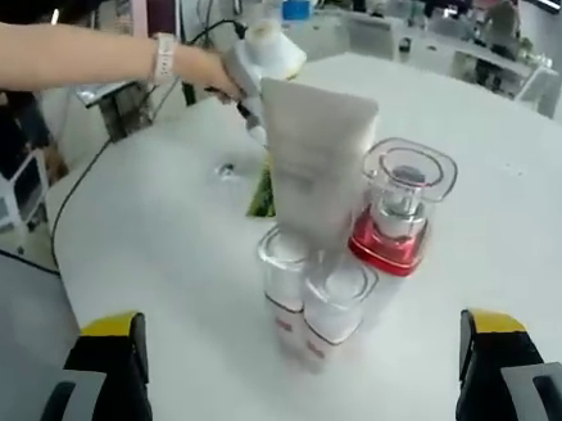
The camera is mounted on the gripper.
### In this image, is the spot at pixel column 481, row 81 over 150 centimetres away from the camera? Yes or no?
yes

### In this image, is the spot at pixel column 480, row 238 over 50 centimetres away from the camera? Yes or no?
no

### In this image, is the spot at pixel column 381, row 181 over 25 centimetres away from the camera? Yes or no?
no

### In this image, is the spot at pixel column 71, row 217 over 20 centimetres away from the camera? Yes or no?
yes

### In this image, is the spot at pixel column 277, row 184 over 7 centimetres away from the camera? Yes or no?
yes

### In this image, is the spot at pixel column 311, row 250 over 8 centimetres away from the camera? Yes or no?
yes

